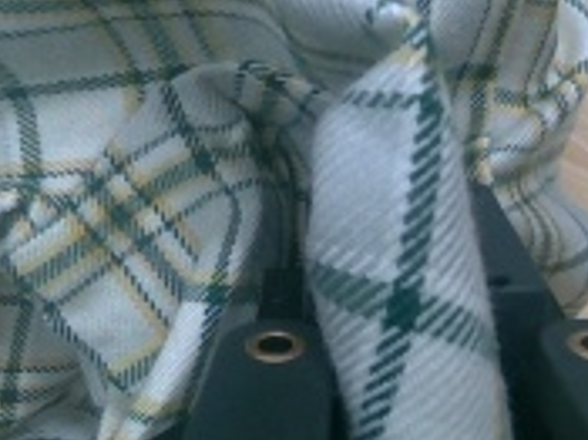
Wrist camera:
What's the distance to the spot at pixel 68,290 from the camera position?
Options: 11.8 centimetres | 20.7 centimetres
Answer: 11.8 centimetres
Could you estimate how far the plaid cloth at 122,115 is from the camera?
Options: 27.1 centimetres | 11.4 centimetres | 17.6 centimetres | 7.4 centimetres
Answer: 11.4 centimetres
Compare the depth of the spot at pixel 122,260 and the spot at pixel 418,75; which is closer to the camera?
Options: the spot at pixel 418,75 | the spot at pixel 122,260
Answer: the spot at pixel 418,75
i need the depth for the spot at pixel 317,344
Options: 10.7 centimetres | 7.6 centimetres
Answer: 7.6 centimetres
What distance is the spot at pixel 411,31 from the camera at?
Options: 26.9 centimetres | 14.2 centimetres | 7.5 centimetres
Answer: 7.5 centimetres
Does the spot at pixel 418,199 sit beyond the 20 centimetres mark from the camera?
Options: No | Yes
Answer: No
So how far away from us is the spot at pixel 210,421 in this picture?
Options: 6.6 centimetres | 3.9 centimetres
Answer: 6.6 centimetres
